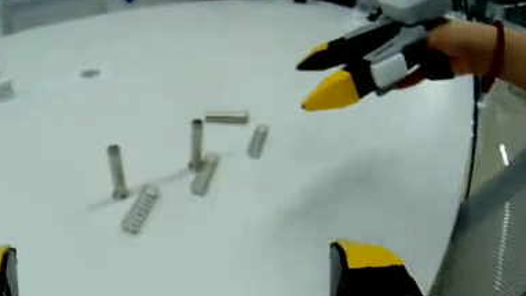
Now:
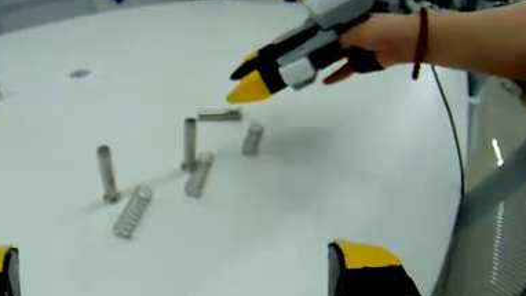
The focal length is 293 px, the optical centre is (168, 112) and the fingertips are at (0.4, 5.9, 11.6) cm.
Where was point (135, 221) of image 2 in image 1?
[143, 218]
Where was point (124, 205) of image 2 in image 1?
[132, 202]
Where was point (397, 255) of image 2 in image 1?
[398, 255]
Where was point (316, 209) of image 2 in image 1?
[318, 211]
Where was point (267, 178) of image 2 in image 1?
[272, 178]
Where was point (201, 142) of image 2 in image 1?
[208, 142]
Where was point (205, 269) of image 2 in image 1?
[209, 265]
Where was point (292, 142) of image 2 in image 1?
[296, 144]
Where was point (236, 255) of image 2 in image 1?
[239, 253]
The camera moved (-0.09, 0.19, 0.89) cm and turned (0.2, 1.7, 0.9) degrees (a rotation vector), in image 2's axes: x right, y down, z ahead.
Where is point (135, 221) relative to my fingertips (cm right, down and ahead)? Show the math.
In image 1: (143, 218)
Lens distortion: small
Without the rotation = (143, 218) rotated by (-0.2, -1.7, -0.9) degrees = (136, 220)
Shift in x = 136 - 135 = 1 px, too small to triangulate
Estimated depth ≈ 23.8 cm
Right of the camera ≈ -2.8 cm
Down from the camera ≈ 9.4 cm
From the fingertips = (right, down, depth) - fingertips = (-2.8, 9.4, 23.8) - (0.4, 5.9, 11.6) = (-3.2, 3.5, 12.2) cm
Between the fingers? no
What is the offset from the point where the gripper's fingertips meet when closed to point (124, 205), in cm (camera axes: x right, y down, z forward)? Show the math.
In image 1: (132, 202)
Lens distortion: small
Without the rotation = (132, 202) rotated by (-0.2, -1.7, -0.9) degrees = (125, 204)
Shift in x = 125 - 124 = 1 px, too small to triangulate
Estimated depth ≈ 25.8 cm
Right of the camera ≈ -4.1 cm
Down from the camera ≈ 8.6 cm
From the fingertips = (right, down, depth) - fingertips = (-4.1, 8.6, 25.8) - (0.4, 5.9, 11.6) = (-4.5, 2.7, 14.2) cm
Between the fingers? no
